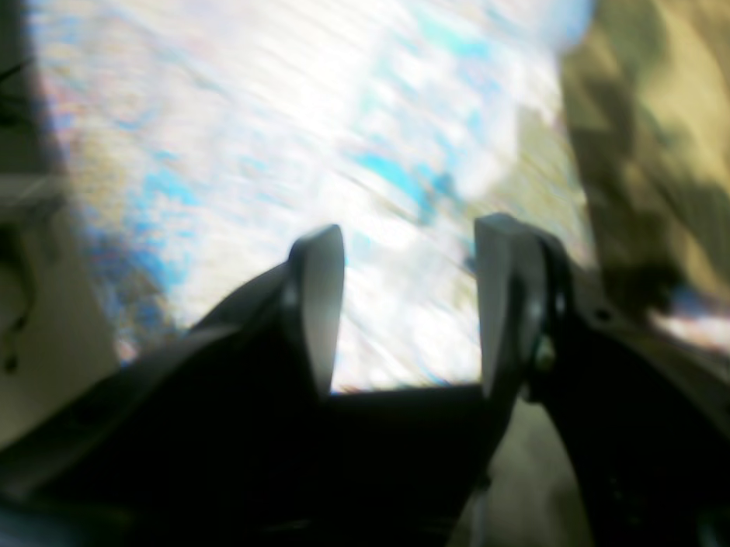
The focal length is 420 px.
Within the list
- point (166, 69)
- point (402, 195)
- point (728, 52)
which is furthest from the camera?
point (166, 69)

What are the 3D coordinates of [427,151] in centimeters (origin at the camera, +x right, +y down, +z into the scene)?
(3.1, -6.0, 20.7)

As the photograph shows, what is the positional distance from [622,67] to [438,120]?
8.1 centimetres

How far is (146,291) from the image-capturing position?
0.364 meters

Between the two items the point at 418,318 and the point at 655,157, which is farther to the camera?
the point at 418,318

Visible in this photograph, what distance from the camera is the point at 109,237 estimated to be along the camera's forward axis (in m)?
0.379

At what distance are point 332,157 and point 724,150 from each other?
7.18 inches

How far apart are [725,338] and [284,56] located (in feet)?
0.849

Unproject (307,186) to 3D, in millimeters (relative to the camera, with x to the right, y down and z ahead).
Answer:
(-32, -50, 253)

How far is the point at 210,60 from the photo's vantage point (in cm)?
27.7

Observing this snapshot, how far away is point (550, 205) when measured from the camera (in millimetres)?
178

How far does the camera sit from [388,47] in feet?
0.691

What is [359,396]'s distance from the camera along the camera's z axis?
0.844 feet

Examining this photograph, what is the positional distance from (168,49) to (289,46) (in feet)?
0.336

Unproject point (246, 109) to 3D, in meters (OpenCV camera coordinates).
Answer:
(-0.070, -0.099, 0.268)

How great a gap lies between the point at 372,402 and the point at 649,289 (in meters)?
0.160

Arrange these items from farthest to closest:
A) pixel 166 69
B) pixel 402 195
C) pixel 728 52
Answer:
pixel 166 69, pixel 402 195, pixel 728 52

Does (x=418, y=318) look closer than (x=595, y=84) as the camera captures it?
No

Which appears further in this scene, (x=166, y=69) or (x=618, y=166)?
(x=166, y=69)

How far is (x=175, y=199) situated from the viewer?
0.321m

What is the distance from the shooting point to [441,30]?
0.637ft

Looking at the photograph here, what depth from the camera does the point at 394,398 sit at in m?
0.242

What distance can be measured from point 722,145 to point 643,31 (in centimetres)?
5.4
